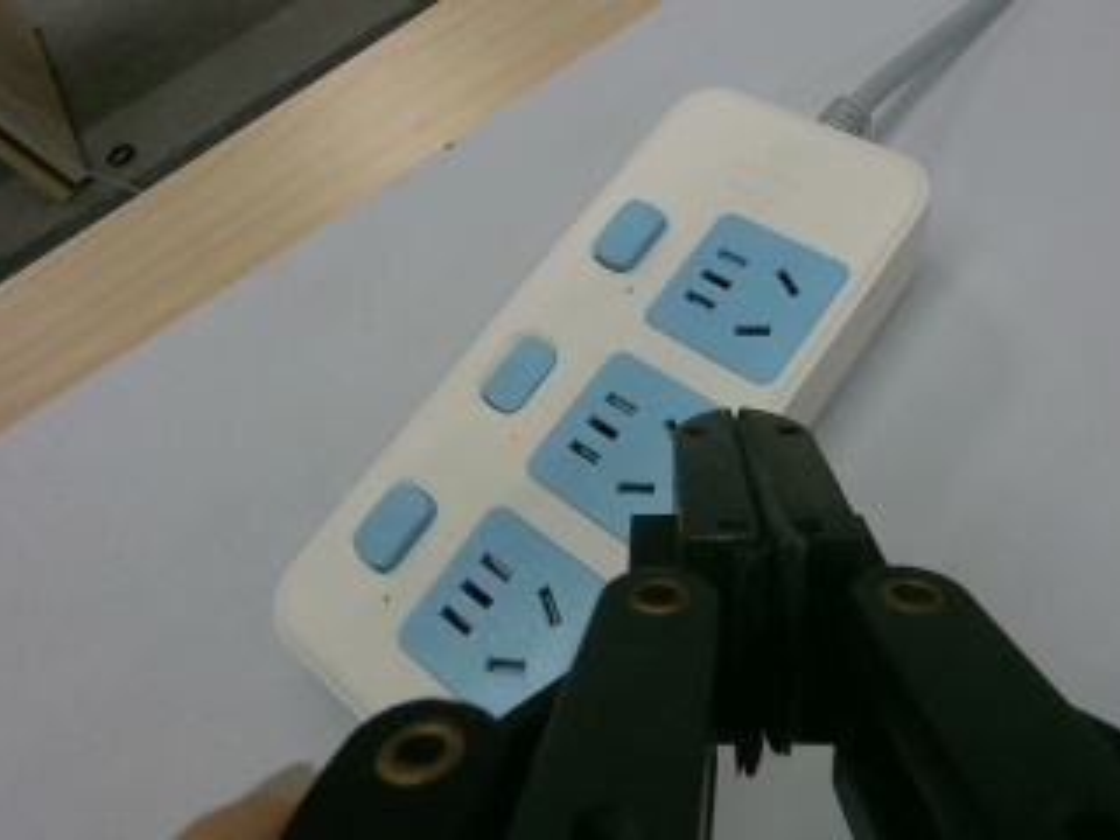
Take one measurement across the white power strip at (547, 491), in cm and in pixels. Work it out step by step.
True span ≈ 16.3 cm
Edges: (359, 713), (850, 137)
Span in the image = sqrt((850 - 359)^2 + (713 - 137)^2) = 757 px
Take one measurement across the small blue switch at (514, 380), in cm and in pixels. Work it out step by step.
True span ≈ 1.8 cm
Edges: (493, 405), (546, 345)
Span in the image = sqrt((546 - 493)^2 + (405 - 345)^2) = 80 px
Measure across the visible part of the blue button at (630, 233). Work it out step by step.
True span ≈ 1.8 cm
Edges: (602, 262), (656, 208)
Span in the image = sqrt((656 - 602)^2 + (262 - 208)^2) = 76 px
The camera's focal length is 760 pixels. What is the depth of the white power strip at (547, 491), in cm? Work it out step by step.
Distance = focal length * true span / span in the image = 760 * 16.3 / 757 = 16.4 cm
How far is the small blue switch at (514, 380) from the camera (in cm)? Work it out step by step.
Distance = focal length * true span / span in the image = 760 * 1.8 / 80 = 17.1 cm
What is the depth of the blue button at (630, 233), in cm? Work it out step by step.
Distance = focal length * true span / span in the image = 760 * 1.8 / 76 = 18.0 cm
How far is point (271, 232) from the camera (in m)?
0.278
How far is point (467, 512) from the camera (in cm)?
15.9
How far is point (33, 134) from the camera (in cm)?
134.3
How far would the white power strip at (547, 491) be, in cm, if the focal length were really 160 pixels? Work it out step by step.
Distance = focal length * true span / span in the image = 160 * 16.3 / 757 = 3.4 cm
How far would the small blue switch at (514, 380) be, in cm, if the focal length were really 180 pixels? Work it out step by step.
Distance = focal length * true span / span in the image = 180 * 1.8 / 80 = 4.0 cm
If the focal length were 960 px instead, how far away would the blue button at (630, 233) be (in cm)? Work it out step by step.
Distance = focal length * true span / span in the image = 960 * 1.8 / 76 = 22.7 cm
